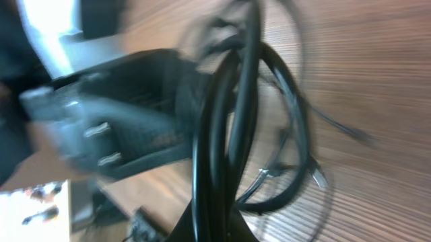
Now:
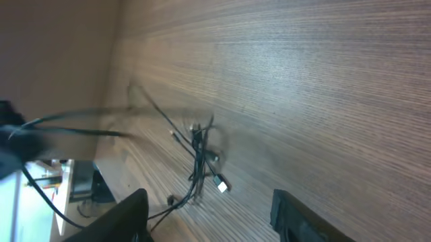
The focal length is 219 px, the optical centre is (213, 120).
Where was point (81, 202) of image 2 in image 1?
[84, 231]
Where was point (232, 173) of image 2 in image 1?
[260, 140]
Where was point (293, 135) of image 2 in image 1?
[324, 78]
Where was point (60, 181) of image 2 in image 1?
[56, 214]
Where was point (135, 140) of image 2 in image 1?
hidden
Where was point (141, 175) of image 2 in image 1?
[151, 177]
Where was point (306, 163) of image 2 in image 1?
[346, 103]
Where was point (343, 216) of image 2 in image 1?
[405, 145]
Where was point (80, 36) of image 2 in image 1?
hidden
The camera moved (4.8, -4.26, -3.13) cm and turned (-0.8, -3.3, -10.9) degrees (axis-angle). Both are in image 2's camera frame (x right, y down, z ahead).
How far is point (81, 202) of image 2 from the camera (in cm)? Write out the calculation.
In image 1: (84, 231)
Lens distortion: small
Corrected for the turn = (84, 231) rotated by (0.8, 3.3, 10.9) degrees = (84, 199)
Parallax in x = 84 - 81 = 3 px, too small to triangulate
Estimated depth ≈ 239.2 cm
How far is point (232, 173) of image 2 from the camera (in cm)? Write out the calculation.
In image 1: (260, 140)
Lens distortion: small
Corrected for the turn = (260, 140) rotated by (0.8, 3.3, 10.9) degrees = (269, 147)
Parallax in x = 269 - 232 = 37 px
Pixels from centre = 269 - 213 = 56 px
Depth = (focal length * move right - pixels from centre * move ahead) / parallax = (219 * 4.8 - 56 * (-3.13)) / 37 = (1051.2 - (-175.28)) / 37 = 1226.48 / 37 = 33.1 cm
